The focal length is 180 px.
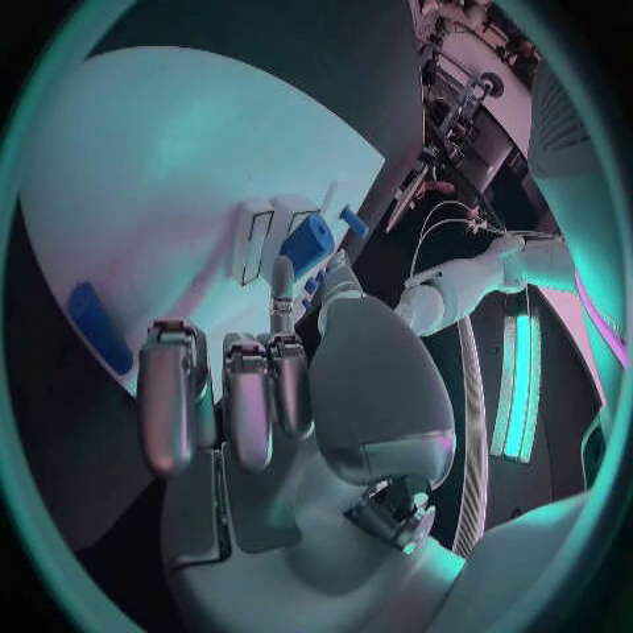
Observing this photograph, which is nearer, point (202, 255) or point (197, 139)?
point (197, 139)

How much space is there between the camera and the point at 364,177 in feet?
0.743

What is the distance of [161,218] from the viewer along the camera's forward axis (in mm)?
62

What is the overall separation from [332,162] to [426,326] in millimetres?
283

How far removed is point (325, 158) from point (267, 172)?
6.5cm

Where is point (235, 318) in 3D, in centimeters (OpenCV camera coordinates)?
(-8.2, 0.3, 17.9)

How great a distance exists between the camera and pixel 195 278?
0.105 meters

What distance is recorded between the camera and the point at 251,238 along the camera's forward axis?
11.3 cm

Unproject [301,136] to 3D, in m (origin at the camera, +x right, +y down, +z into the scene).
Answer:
(-0.008, -0.098, 0.099)

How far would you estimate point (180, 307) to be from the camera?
10.5 cm

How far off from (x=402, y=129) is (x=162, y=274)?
371mm

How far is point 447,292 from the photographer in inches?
11.99

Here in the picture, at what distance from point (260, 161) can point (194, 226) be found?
0.049 meters

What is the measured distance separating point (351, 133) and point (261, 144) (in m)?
0.106

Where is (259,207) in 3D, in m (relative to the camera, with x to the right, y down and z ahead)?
(-0.036, -0.057, 0.107)

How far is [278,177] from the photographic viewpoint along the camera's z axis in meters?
0.110

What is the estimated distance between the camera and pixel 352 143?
0.147 meters

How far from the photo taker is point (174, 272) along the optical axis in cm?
8.7

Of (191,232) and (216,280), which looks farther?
(216,280)

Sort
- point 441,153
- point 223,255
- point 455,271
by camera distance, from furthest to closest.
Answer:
point 441,153, point 455,271, point 223,255

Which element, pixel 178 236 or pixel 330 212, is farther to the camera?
pixel 330 212

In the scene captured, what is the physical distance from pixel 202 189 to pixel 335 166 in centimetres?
13.3

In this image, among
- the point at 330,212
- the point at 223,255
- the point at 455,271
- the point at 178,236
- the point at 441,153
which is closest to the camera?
the point at 178,236
